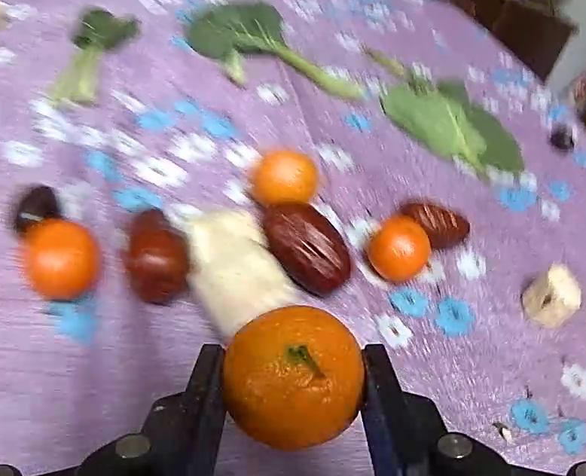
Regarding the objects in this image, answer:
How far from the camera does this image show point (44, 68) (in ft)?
0.937

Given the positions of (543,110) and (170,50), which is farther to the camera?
(543,110)

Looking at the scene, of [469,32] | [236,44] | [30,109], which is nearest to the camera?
[30,109]

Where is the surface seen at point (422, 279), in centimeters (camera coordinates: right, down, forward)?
(6.9, 2.2, 24.1)

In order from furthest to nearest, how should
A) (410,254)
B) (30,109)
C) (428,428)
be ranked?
(30,109) → (410,254) → (428,428)

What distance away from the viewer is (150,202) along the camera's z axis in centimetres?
22.6

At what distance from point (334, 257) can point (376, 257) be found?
0.029 m

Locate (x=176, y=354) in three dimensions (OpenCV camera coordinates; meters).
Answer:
(-0.046, 0.046, 0.176)

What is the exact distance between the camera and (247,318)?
168mm

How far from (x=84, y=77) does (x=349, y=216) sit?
0.202 metres

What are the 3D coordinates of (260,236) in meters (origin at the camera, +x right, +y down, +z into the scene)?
(-0.014, 0.000, 0.201)

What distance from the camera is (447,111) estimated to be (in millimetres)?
352

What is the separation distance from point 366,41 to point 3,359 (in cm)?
44.9

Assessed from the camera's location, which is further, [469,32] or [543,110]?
[469,32]

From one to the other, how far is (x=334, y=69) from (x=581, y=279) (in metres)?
0.267

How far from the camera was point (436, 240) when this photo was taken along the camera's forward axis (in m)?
0.247

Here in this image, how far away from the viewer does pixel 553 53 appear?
57.63 inches

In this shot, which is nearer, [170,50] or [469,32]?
[170,50]

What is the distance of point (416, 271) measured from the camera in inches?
8.88

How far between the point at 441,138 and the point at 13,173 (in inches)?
11.67

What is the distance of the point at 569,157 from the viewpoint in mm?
412

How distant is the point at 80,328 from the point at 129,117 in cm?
14.9

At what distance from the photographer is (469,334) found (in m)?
0.223
